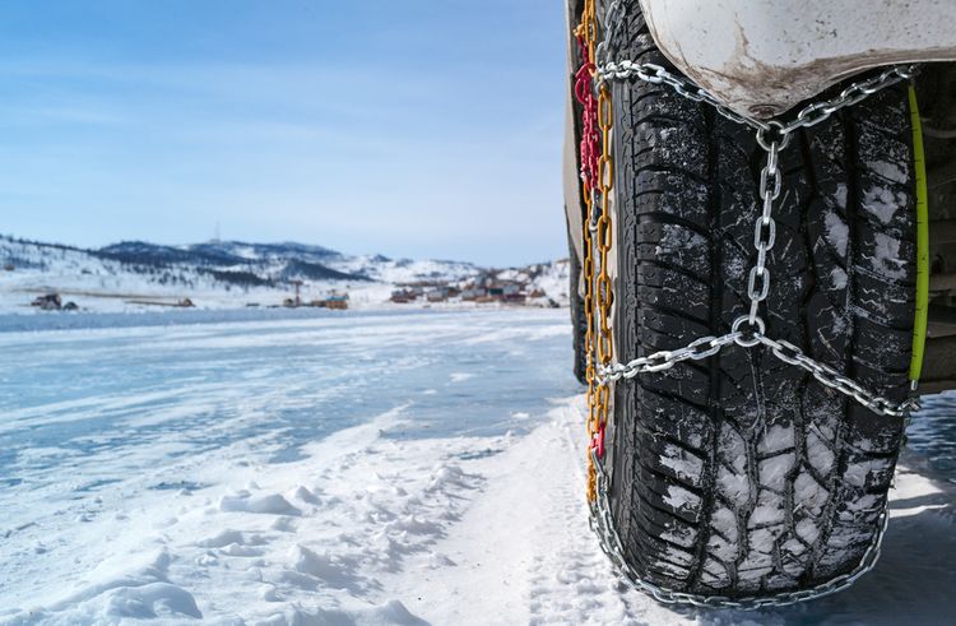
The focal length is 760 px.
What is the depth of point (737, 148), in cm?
62.1
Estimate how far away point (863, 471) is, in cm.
64.8
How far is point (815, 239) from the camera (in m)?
0.621
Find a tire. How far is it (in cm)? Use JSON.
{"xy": [738, 409], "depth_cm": 63.3}
